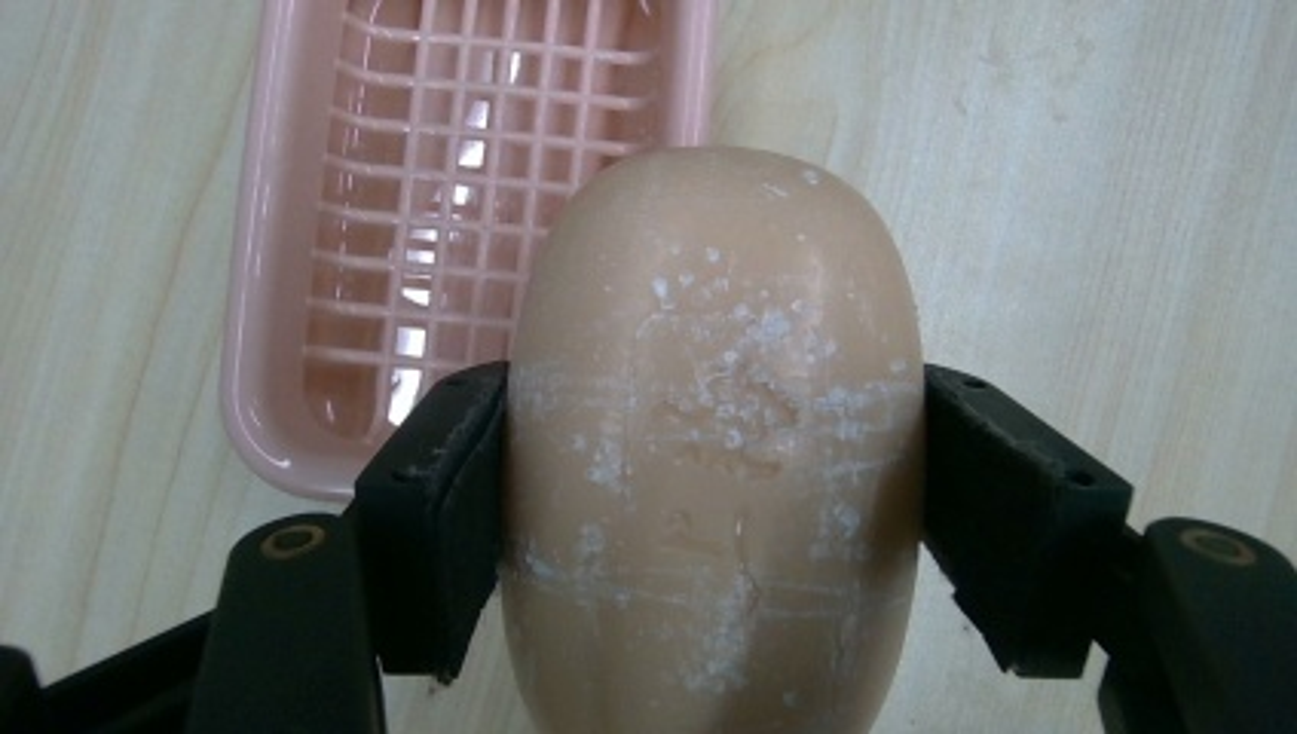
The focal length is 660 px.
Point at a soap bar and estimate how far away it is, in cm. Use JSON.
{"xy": [717, 368], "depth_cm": 7.3}
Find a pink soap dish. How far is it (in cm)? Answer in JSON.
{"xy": [445, 111], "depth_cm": 14.2}
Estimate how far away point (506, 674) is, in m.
0.153
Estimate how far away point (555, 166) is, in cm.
14.2
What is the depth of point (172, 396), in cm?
15.3
